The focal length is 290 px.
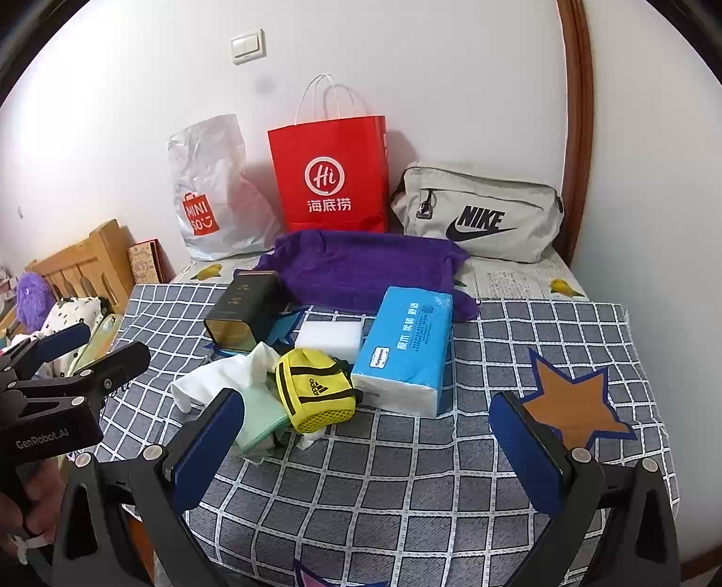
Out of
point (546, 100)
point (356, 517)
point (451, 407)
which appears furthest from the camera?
point (546, 100)

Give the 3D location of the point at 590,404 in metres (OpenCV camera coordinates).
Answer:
(0.276, 0.129, 0.246)

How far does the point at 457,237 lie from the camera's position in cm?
53.6

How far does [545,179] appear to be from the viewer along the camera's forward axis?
0.601 meters

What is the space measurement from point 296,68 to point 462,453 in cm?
79.0

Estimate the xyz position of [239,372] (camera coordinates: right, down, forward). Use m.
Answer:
(-0.133, 0.084, 0.285)

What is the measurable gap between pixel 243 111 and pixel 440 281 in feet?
2.085

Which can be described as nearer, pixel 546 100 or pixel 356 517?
pixel 356 517

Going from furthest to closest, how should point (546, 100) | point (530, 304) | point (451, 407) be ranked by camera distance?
point (546, 100)
point (530, 304)
point (451, 407)

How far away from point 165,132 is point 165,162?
0.320ft

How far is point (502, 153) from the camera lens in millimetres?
588

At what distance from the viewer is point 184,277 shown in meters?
0.591

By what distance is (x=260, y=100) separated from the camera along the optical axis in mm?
575

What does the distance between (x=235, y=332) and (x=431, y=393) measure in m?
0.265

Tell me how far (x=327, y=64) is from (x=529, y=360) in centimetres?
71.9

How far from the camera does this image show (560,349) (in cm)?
33.0

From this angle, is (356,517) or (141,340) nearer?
(356,517)

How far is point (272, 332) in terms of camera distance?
16.39 inches

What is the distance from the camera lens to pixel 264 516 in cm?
19.6

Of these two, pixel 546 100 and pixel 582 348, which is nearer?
pixel 582 348

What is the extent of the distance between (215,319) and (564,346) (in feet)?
1.597

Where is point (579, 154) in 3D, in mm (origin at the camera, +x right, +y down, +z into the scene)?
(541, -359, 506)

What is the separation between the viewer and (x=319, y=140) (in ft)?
1.688
